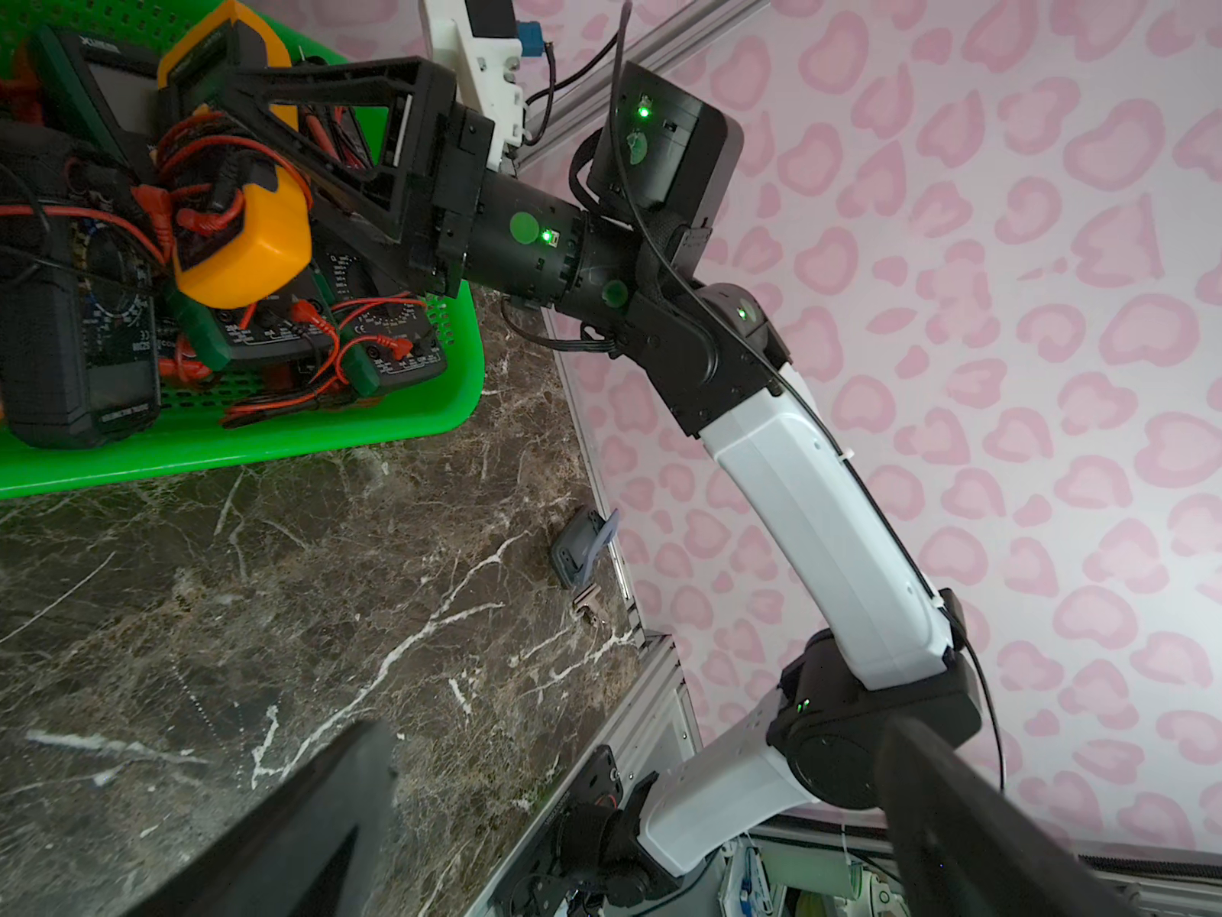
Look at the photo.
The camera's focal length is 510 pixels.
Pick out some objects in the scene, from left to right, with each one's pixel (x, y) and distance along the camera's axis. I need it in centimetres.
green multimeter: [103, 92], 26.1 cm
small dark gray device: [573, 555], 63.5 cm

